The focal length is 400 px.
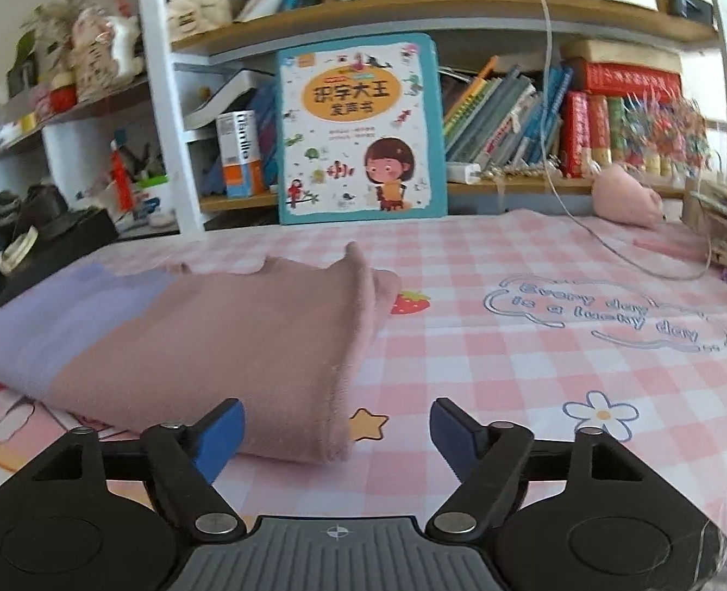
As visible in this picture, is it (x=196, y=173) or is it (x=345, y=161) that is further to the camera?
(x=196, y=173)

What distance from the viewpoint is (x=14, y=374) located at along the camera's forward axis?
216 millimetres

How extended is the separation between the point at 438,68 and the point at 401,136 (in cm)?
13.3

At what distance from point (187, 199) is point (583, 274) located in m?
0.580

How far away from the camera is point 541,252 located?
391 mm

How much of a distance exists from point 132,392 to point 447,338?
19.7 cm

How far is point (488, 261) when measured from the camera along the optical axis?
38.1 cm

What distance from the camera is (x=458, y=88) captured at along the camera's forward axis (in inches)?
21.86

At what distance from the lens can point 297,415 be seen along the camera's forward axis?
0.170 meters

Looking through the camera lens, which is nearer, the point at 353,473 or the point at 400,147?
the point at 353,473

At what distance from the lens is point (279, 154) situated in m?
0.573

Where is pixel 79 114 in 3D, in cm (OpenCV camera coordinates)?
(-64.4, -42.7, 69.5)

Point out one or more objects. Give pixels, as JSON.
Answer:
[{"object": "garment", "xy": [218, 349]}]

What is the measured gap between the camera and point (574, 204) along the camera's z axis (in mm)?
525

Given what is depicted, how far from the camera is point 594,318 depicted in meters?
0.263

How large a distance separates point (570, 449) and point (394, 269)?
0.308m

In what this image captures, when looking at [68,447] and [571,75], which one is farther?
[571,75]

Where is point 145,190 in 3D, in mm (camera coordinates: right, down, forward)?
(-409, -204, 673)
